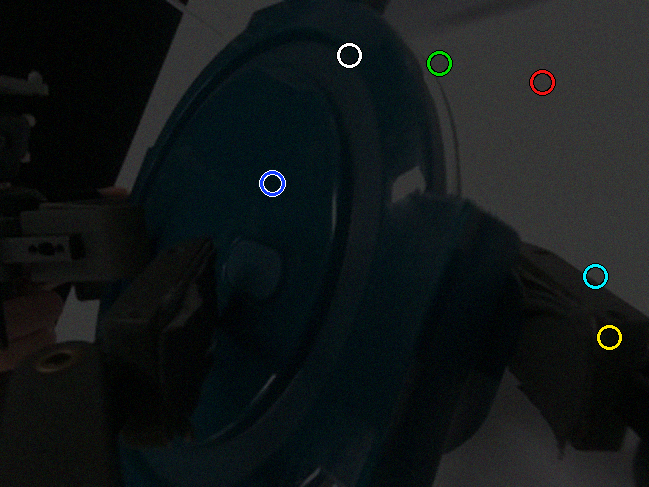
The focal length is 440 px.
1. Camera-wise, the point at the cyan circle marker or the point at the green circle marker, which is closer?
the point at the cyan circle marker
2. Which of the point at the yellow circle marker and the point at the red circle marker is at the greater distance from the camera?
the point at the red circle marker
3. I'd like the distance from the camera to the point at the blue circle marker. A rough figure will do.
94 mm
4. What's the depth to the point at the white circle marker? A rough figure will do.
87 mm
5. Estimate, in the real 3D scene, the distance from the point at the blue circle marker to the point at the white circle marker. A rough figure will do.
30 mm
